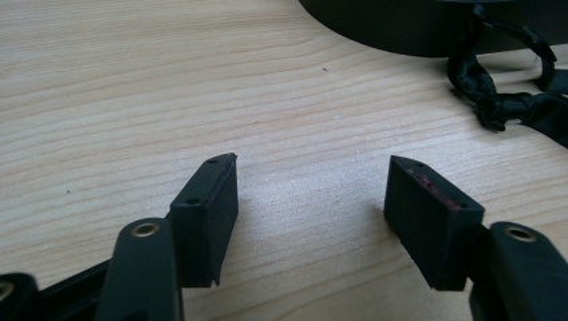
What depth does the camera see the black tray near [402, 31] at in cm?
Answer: 14.0 centimeters.
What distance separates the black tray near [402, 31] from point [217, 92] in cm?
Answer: 9.4 centimeters.
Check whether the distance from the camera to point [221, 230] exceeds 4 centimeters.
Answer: Yes.
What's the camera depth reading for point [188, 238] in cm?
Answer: 6.7 centimeters.
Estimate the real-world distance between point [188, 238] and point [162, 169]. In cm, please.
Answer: 5.7 centimeters.
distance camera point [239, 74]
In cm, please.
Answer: 14.3 centimeters.
